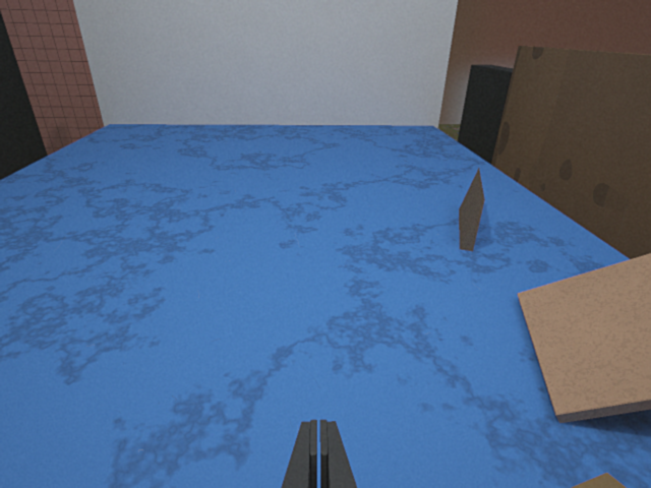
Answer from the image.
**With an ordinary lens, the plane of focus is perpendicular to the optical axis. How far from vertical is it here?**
Approx. 29°.

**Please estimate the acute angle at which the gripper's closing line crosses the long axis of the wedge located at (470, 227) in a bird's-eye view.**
Approx. 72°.

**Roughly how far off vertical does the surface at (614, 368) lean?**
Approx. 57°.

